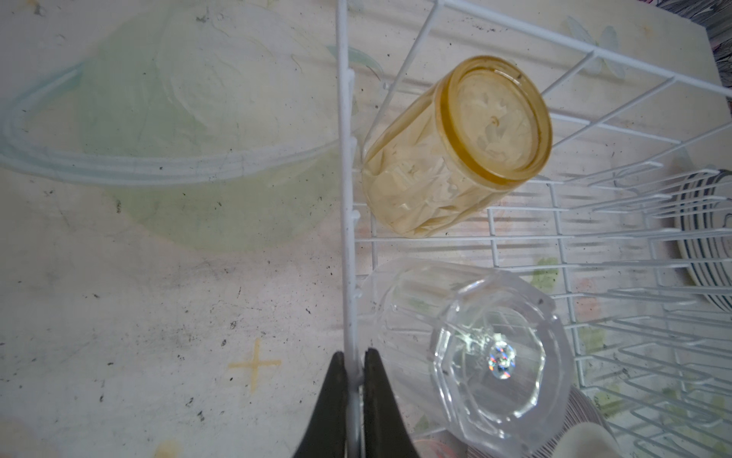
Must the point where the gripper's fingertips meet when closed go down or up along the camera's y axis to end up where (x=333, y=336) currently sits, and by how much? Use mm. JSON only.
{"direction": "down", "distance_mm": 31}

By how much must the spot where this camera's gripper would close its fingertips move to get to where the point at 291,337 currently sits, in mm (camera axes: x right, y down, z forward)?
(-46, 28, 91)

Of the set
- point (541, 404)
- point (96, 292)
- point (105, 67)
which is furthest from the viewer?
point (105, 67)

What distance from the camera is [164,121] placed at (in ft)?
0.599

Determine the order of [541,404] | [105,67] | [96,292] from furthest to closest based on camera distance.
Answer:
[105,67] → [96,292] → [541,404]

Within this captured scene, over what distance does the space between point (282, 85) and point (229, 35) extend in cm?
5.3

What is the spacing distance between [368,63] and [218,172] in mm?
163

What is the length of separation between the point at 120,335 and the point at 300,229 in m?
0.124

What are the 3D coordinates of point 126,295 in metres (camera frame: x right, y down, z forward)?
(-0.144, 0.044, 0.161)

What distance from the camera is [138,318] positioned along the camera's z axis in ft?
0.527

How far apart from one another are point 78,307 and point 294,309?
0.413 ft

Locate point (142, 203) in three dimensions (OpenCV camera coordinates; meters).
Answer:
(-0.142, -0.010, 0.171)

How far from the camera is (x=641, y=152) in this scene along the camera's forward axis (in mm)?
351

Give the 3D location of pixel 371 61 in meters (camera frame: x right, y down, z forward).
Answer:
(0.014, -0.141, 0.243)

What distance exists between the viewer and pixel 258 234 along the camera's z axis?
0.189m

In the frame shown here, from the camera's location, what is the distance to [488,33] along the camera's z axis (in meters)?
0.298

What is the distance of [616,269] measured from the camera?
29.9 cm

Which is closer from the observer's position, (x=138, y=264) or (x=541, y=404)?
(x=541, y=404)

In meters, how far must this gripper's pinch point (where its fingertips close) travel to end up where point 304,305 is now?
0.104

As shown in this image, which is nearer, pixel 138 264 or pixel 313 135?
pixel 138 264

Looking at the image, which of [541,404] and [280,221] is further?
[280,221]

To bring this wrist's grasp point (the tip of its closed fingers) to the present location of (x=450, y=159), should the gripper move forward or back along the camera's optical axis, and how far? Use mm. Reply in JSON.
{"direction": "forward", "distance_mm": 21}

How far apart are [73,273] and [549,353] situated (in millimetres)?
255

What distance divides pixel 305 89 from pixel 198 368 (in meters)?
0.209

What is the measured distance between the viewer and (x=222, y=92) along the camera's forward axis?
0.650 feet

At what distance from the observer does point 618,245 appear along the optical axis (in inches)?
12.06

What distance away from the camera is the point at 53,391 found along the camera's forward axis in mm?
144
